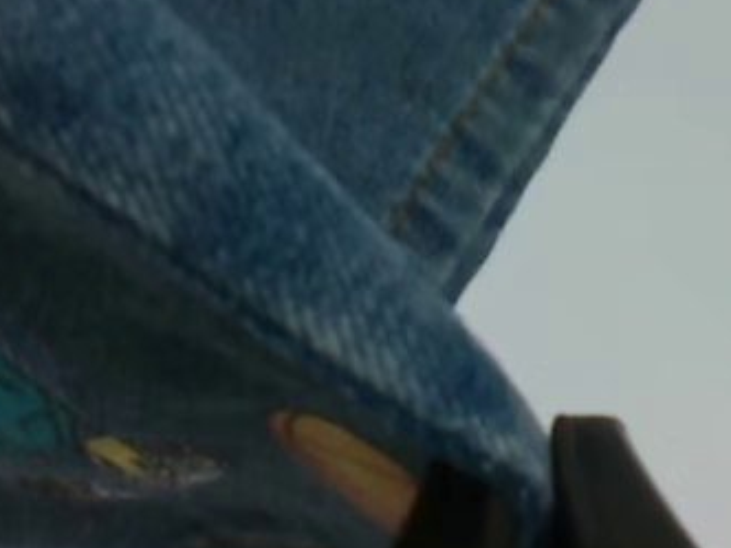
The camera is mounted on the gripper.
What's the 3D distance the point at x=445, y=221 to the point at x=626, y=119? about 2.1 inches
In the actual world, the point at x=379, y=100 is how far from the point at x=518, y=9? about 1.5 inches
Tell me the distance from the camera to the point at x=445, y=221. about 10.7 inches
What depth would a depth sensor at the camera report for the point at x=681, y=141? about 11.9 inches
